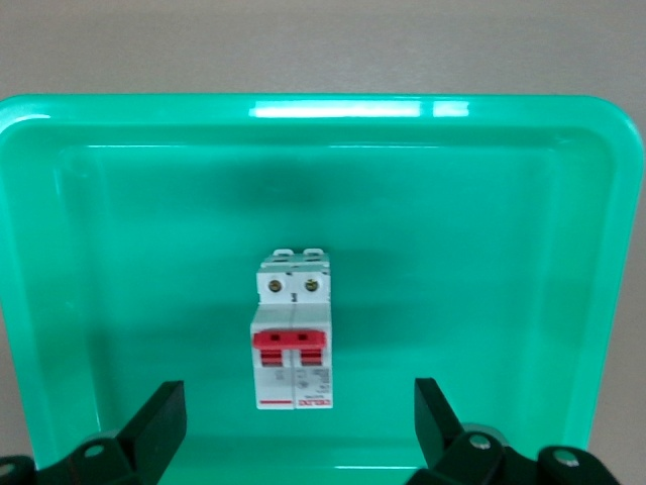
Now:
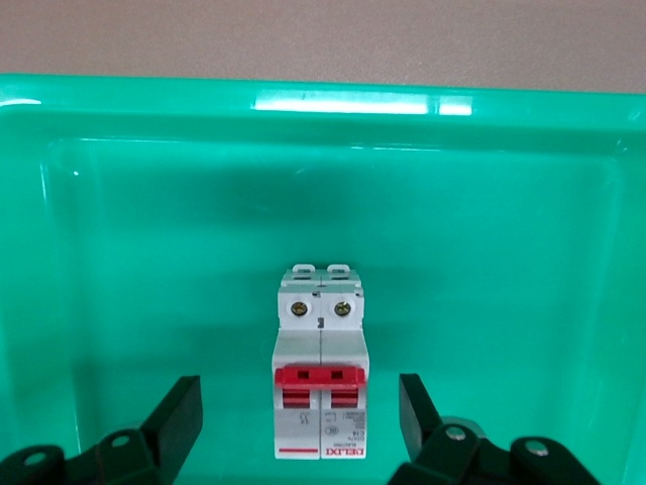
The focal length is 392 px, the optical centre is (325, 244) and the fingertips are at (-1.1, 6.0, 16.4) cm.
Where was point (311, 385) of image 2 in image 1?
[282, 346]
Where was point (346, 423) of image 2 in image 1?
[314, 379]
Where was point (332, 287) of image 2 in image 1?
[303, 267]
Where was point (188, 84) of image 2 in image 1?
[177, 99]
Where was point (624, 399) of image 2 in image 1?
[567, 360]
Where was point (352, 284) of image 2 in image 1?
[321, 264]
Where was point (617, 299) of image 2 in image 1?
[560, 274]
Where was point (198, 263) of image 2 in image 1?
[192, 250]
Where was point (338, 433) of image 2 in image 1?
[308, 387]
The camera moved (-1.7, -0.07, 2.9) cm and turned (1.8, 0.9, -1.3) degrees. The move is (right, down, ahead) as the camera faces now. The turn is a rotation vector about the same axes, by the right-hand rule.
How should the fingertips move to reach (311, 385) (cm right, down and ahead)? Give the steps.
Match in image 1: (282, 346)
Lens distortion: small
Without the rotation = (282, 346) rotated by (-1.8, -0.9, 1.3) degrees = (273, 358)
Shift in x = 273 - 311 = -38 px
Pixels from centre = 273 - 325 = -52 px
Depth = (focal length * move right - pixels from centre * move ahead) / shift = (392 * (-1.7) - (-52) * 2.9) / (-38) = (-666.4 - (-150.8)) / (-38) = -515.6 / (-38) = 13.6 cm
Right of the camera = (x - centre x) * depth / focal length = (311 - 325) * 13.6 / 392 = -0.5 cm
Down from the camera = (y - centre y) * depth / focal length = (385 - 244) * 13.6 / 392 = 4.9 cm
Offset = (right, down, depth) - fingertips = (-0.5, 4.9, 13.6) - (-1.1, 6.0, 16.4) = (0.6, -1.1, -2.8) cm
Would the fingertips close on that exact spot? maybe
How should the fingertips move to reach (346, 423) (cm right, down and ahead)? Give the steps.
Match in image 1: (314, 379)
Lens distortion: small
Without the rotation = (314, 379) rotated by (-1.8, -0.9, 1.3) degrees = (304, 393)
Shift in x = 304 - 346 = -42 px
Pixels from centre = 304 - 325 = -21 px
Depth = (focal length * move right - pixels from centre * move ahead) / shift = (392 * (-1.7) - (-21) * 2.9) / (-42) = (-666.4 - (-60.9)) / (-42) = -605.5 / (-42) = 14.4 cm
Right of the camera = (x - centre x) * depth / focal length = (346 - 325) * 14.4 / 392 = 0.8 cm
Down from the camera = (y - centre y) * depth / focal length = (423 - 244) * 14.4 / 392 = 6.6 cm
Offset = (right, down, depth) - fingertips = (0.8, 6.6, 14.4) - (-1.1, 6.0, 16.4) = (1.9, 0.6, -2.0) cm
Would the fingertips close on that exact spot? yes
